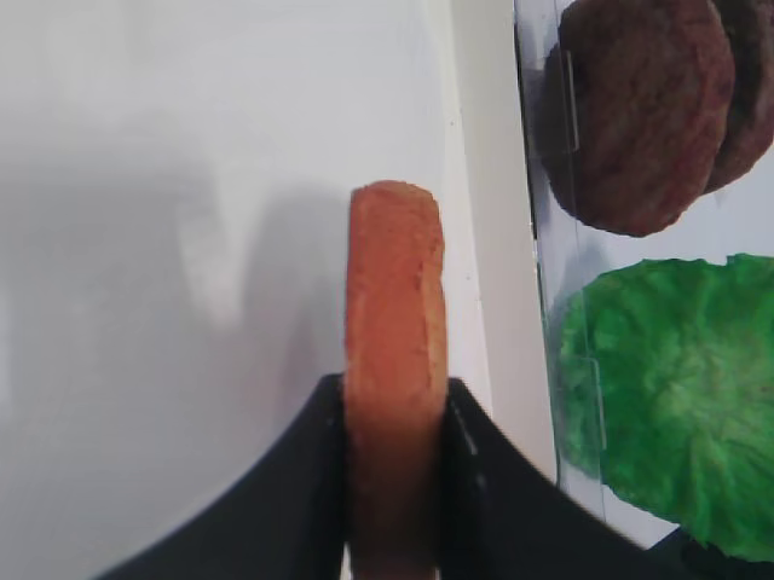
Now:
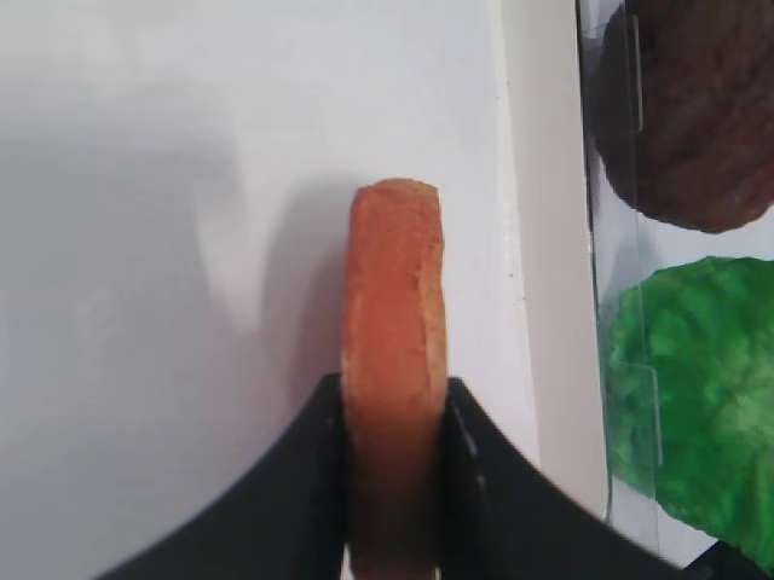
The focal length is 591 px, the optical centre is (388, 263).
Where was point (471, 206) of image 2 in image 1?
hidden
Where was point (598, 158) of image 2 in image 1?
[544, 175]
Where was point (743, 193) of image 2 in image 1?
[656, 201]
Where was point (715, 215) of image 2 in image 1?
[637, 221]
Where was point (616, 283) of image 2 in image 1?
[566, 287]
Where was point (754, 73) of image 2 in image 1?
[659, 98]
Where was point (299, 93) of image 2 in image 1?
[273, 120]
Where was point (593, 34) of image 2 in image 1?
[537, 66]
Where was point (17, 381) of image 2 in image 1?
[32, 363]
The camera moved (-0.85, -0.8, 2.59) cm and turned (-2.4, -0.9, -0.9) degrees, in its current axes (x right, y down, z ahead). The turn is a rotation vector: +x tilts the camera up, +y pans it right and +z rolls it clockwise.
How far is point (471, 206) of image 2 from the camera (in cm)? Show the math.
In image 1: hidden, so can't triangulate
Depth ≈ 19.4 cm
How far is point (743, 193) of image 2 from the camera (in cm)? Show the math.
In image 1: (656, 201)
Lens distortion: small
Corrected for the turn = (656, 201) rotated by (2.4, 0.9, 0.9) degrees = (670, 180)
Disparity in x = 670 - 743 = -73 px
Pixels from centre = 670 - 388 = 282 px
Depth = (focal length · move right - pixels from centre · move ahead) / disparity = (591 · (-0.85) - 282 · 2.59) / (-73) = (-502.35 - 730.38) / (-73) = -1232.73 / (-73) = 16.9 cm
